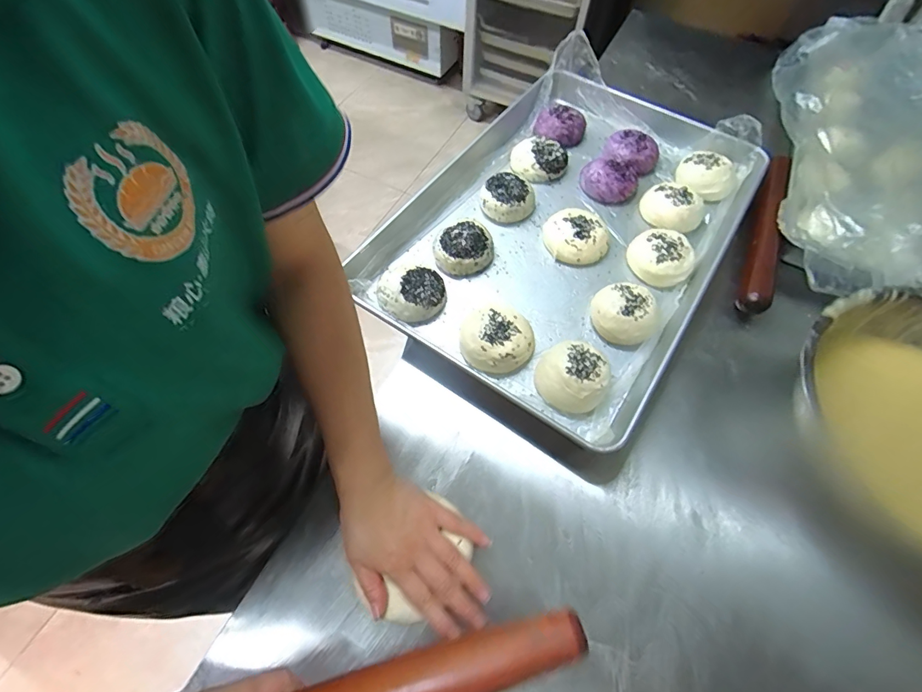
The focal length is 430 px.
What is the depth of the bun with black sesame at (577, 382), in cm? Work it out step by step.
Endpoints: (533, 378), (610, 378)
True size ≈ 9.2 cm
Apparent size = 610 − 533 = 77 px
Depth = focal length × true size ÷ apparent size = 430 × 9.2 ÷ 77 = 51.4 cm
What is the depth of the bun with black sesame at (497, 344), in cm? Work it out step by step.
Endpoints: (459, 339), (535, 339)
True size ≈ 9.5 cm
Apparent size = 535 − 459 = 76 px
Depth = focal length × true size ÷ apparent size = 430 × 9.5 ÷ 76 = 53.8 cm
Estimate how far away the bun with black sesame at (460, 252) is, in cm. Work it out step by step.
Endpoints: (433, 248), (494, 248)
True size ≈ 8.5 cm
Apparent size = 494 − 433 = 61 px
Depth = focal length × true size ÷ apparent size = 430 × 8.5 ÷ 61 = 59.9 cm
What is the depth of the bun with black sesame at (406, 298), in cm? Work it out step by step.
Endpoints: (375, 293), (446, 293)
True size ≈ 9.4 cm
Apparent size = 446 − 375 = 71 px
Depth = focal length × true size ÷ apparent size = 430 × 9.4 ÷ 71 = 56.9 cm
